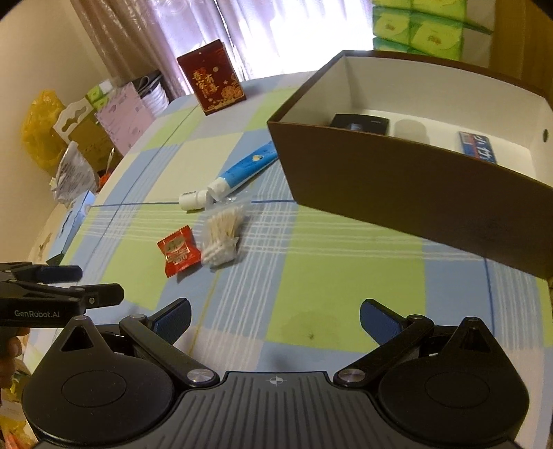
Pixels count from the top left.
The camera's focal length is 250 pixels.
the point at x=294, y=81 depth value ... 0.534 meters
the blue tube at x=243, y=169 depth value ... 0.356 meters
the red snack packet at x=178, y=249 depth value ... 0.297 meters
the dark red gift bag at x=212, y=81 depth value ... 0.470 meters
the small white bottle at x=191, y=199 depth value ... 0.352 meters
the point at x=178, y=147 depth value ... 0.492 meters
